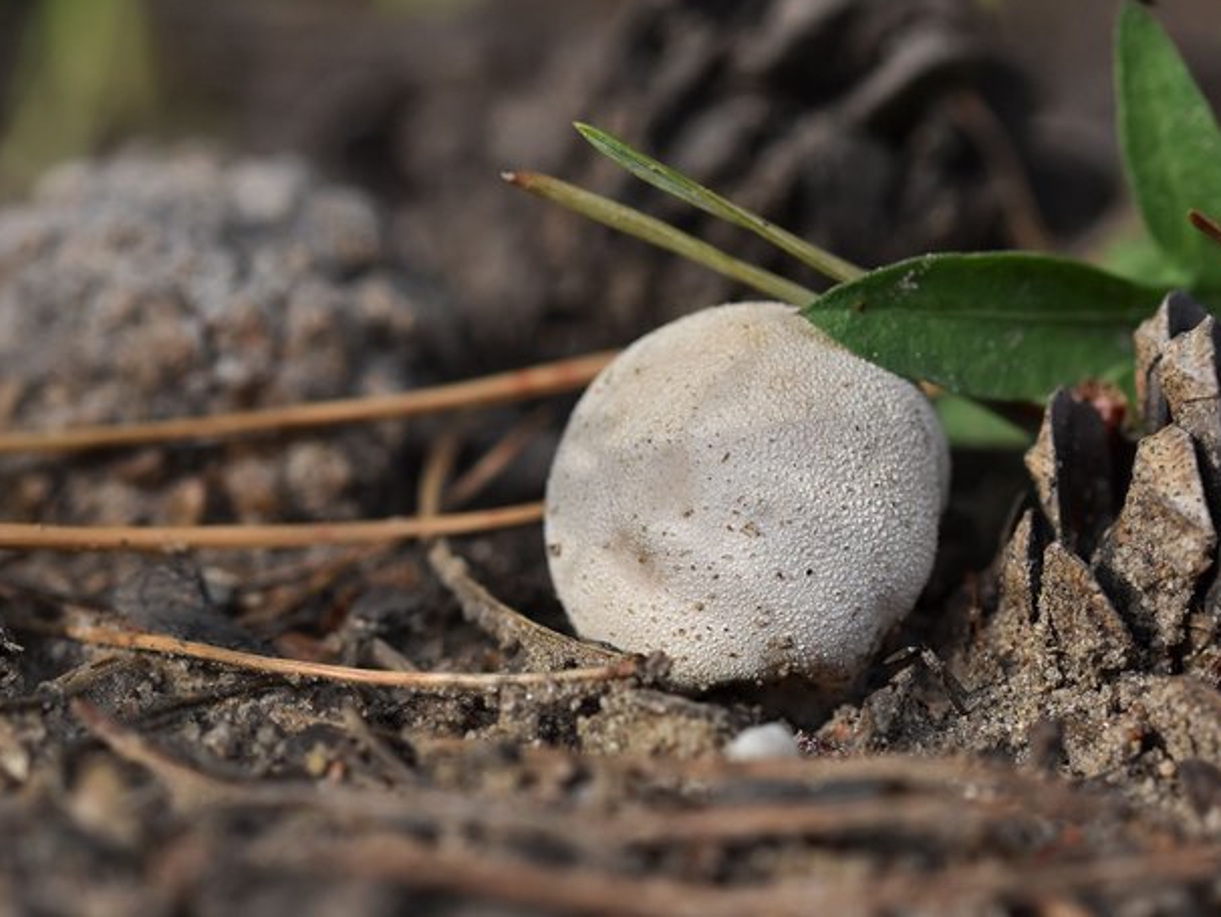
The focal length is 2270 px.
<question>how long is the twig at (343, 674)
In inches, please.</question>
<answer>1.2 inches</answer>
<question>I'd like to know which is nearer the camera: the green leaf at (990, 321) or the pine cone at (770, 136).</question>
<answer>the green leaf</answer>
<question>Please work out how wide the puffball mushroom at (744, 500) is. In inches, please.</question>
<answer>0.8 inches</answer>
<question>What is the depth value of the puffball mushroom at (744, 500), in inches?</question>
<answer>4.6 inches</answer>
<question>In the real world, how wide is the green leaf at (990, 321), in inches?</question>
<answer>0.3 inches</answer>
